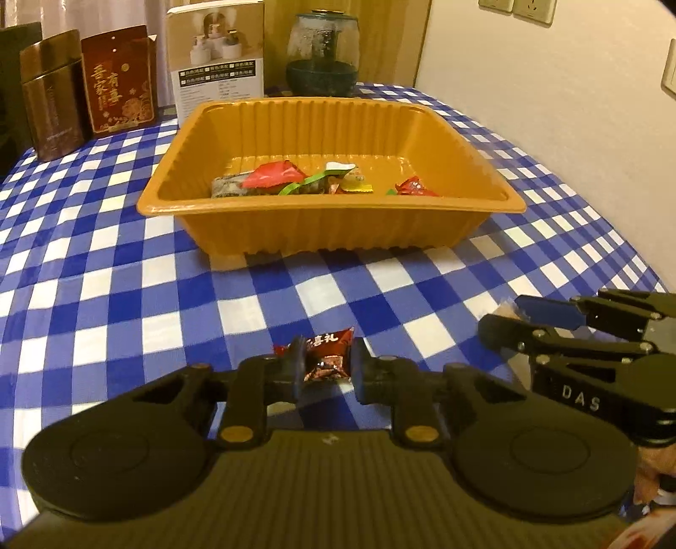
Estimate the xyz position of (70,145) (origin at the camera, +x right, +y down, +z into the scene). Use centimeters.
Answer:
(-39.9, -18.9, 33.5)

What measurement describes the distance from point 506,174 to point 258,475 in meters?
0.469

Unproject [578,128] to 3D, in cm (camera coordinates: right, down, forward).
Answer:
(40.3, -22.4, 35.0)

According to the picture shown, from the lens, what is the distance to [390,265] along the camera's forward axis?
24.0cm

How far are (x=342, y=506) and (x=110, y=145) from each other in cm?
50.6

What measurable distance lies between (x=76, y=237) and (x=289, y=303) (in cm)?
22.0

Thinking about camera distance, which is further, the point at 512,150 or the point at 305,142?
the point at 512,150

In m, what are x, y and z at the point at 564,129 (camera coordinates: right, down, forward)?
(0.391, -0.229, 0.376)

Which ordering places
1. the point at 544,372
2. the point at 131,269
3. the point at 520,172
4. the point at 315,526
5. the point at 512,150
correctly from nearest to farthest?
the point at 315,526
the point at 544,372
the point at 131,269
the point at 520,172
the point at 512,150

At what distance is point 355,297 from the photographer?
21.5 centimetres

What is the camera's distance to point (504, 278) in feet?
0.792

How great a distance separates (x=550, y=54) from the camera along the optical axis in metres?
0.336

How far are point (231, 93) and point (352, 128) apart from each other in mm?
202

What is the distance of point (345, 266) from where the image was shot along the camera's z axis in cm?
23.5

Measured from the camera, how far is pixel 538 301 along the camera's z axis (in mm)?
180

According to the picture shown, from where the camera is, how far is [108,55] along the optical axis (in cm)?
28.8

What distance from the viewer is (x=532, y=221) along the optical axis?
1.022 ft

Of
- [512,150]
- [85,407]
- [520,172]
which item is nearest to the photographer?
[85,407]

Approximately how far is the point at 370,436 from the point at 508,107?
62.1cm

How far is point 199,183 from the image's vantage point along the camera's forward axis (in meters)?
0.250

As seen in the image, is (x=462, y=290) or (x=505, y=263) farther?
(x=505, y=263)

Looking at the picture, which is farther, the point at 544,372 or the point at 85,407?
the point at 85,407

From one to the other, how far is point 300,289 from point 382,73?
0.622 metres
